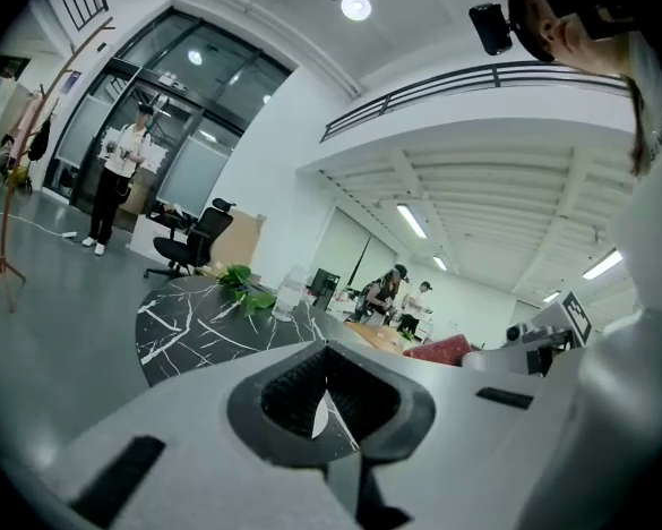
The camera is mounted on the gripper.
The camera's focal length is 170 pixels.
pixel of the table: column 207, row 316
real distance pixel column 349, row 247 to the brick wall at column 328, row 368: Not in view
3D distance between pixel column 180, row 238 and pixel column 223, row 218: 0.8m
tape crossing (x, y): Not in this picture
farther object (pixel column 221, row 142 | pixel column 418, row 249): Pixel column 418, row 249
